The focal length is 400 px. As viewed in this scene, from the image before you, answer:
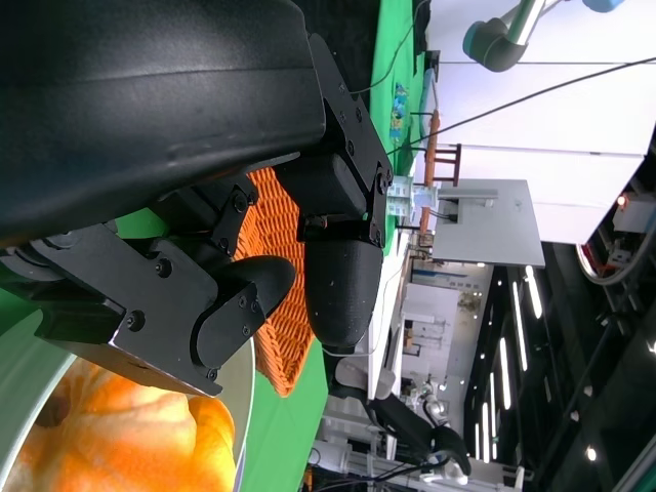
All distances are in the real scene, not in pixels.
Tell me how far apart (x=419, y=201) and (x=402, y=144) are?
0.167m

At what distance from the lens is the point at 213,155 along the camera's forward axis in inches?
2.75

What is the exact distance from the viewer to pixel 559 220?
202.6cm

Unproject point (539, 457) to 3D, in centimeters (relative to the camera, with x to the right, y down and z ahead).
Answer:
(286.3, 295.2, 554.5)

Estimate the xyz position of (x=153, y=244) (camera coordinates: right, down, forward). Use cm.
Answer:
(-4.0, 0.0, 8.9)

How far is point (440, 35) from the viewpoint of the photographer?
160.4 cm

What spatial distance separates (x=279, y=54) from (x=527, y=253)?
132.5 cm

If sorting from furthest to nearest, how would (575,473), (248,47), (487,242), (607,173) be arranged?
(575,473), (607,173), (487,242), (248,47)

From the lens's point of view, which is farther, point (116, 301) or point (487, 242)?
point (487, 242)

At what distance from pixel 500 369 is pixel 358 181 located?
20.972 ft

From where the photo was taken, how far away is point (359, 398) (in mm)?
1836

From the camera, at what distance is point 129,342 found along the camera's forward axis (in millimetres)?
80

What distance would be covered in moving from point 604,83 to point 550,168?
38.7 centimetres

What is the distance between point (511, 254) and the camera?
49.46 inches

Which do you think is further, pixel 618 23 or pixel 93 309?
pixel 618 23

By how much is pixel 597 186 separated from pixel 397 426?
1.440 metres

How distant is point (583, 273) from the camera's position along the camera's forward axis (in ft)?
17.053

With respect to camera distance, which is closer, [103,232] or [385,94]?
[103,232]

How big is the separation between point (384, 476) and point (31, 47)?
2.756m

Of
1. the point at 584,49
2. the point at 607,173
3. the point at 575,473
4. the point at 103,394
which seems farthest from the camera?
the point at 575,473

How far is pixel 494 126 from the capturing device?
68.38 inches

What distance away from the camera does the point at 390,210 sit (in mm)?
1016

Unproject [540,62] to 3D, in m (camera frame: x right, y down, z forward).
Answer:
(0.824, -0.739, 1.589)
